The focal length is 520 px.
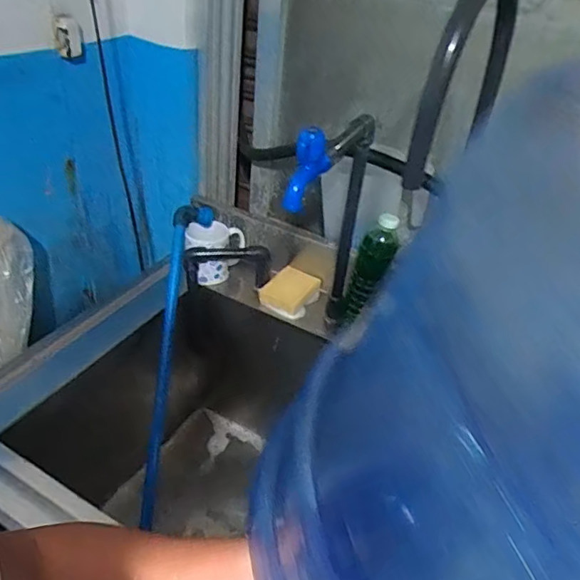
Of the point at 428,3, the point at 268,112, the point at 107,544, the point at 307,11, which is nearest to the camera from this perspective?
the point at 107,544

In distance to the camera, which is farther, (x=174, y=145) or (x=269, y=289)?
(x=174, y=145)

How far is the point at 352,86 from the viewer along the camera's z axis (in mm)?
908

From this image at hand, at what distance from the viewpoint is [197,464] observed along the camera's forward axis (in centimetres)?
103.1

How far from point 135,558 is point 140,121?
31.21 inches

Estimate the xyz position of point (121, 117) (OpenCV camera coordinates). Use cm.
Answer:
(-31.2, -31.8, 96.0)

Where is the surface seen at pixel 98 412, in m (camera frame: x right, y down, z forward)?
(-0.374, 0.240, 1.015)

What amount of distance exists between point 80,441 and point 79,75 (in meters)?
0.662

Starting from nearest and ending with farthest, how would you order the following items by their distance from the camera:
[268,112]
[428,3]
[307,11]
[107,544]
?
1. [107,544]
2. [307,11]
3. [428,3]
4. [268,112]

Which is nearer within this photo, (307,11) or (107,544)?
(107,544)

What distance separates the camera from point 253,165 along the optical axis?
1031 millimetres

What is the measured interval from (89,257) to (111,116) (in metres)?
0.282

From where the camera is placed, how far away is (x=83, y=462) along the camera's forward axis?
1.009 metres

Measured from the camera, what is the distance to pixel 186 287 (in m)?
0.952

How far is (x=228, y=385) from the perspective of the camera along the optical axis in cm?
111.7

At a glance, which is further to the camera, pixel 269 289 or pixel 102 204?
pixel 102 204

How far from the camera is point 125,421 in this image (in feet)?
3.416

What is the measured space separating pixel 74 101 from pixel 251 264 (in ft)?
1.362

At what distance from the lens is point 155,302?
2.937 feet

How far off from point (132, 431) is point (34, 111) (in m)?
0.620

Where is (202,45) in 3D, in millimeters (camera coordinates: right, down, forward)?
(-153, -424, 901)

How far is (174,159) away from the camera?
1.044 m

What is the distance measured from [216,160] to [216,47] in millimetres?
220
